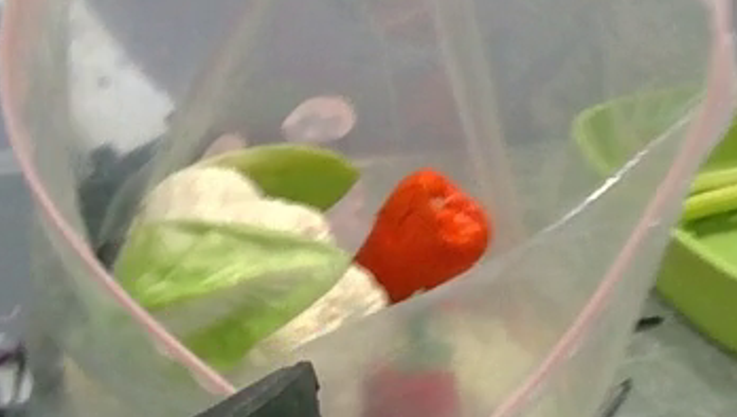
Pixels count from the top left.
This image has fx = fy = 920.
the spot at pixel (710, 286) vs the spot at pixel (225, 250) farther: The spot at pixel (710, 286)
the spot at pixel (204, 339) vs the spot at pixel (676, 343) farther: The spot at pixel (676, 343)
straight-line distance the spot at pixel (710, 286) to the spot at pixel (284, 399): 18 inches
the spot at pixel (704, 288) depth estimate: 22 inches
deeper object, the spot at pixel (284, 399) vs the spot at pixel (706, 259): The spot at pixel (706, 259)
